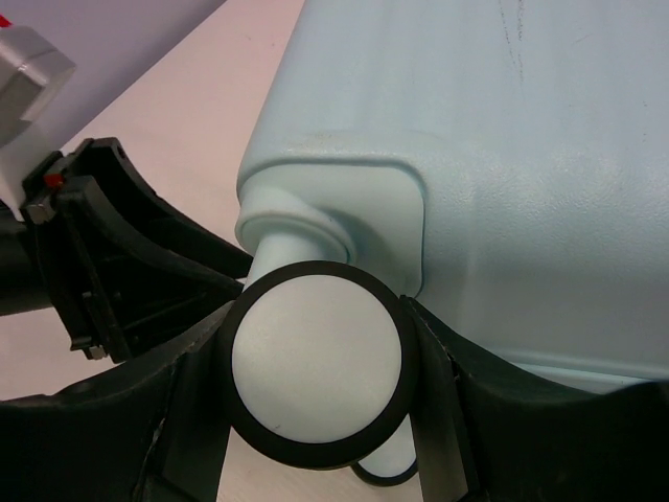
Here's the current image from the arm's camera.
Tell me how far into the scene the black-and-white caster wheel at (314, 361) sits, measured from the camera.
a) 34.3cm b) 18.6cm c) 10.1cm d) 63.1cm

c)

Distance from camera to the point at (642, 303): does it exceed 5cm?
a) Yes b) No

a)

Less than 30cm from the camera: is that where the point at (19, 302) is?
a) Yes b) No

a)

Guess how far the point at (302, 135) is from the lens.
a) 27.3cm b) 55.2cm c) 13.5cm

c)

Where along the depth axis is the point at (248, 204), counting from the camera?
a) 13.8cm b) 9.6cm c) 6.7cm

a)

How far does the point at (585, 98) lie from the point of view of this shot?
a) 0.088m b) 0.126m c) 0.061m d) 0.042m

b)

